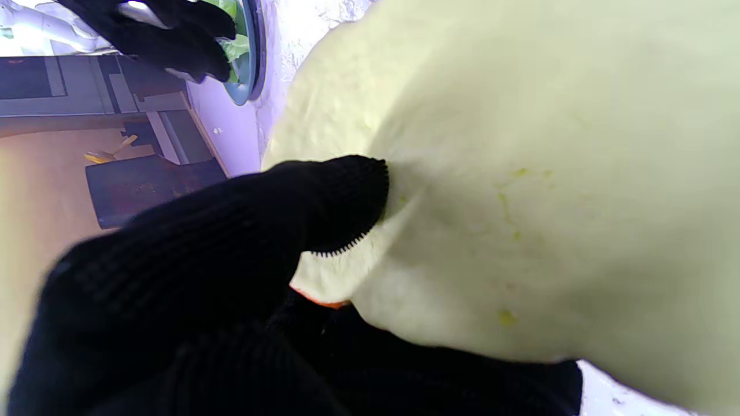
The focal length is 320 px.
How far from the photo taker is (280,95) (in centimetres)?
39.6

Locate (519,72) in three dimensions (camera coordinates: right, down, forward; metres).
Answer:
(0.044, -0.039, 0.085)

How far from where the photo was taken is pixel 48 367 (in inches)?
1.67

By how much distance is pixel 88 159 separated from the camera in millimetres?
688

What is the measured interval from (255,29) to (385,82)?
0.353 meters

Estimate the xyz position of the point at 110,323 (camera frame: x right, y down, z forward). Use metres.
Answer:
(-0.035, 0.015, 0.044)

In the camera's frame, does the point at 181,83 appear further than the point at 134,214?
Yes

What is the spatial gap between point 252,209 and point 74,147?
2.928ft

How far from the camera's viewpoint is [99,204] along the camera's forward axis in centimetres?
62.7

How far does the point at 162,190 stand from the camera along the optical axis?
68.7cm

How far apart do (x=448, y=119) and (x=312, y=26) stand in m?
0.259

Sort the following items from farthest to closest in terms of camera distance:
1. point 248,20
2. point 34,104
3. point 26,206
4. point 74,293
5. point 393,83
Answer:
point 34,104 > point 26,206 > point 248,20 > point 393,83 > point 74,293

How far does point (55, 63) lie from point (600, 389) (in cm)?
126.3

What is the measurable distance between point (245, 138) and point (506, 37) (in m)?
0.540

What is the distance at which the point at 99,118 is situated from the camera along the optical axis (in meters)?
0.768

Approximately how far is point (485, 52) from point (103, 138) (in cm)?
91.2

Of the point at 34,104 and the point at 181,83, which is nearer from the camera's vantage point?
the point at 34,104

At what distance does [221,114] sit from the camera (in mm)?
666

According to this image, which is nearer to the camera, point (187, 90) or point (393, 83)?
point (393, 83)

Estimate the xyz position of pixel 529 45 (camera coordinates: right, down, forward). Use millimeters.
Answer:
(46, -45, 84)

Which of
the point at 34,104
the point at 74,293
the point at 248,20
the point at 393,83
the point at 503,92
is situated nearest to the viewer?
the point at 74,293

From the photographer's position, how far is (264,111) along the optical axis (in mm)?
458

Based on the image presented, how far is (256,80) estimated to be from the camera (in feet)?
1.460
